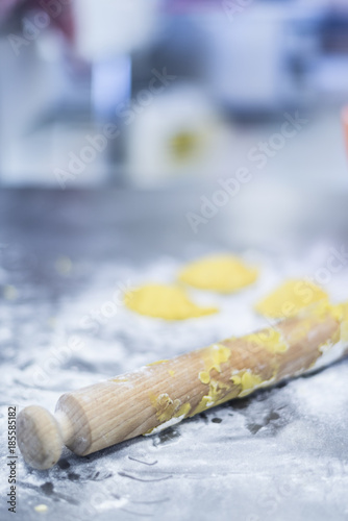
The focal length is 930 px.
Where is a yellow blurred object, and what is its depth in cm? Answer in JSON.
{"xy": [165, 302], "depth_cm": 94.0}
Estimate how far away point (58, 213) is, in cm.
117.5
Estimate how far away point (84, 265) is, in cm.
103.5
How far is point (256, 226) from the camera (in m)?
1.156
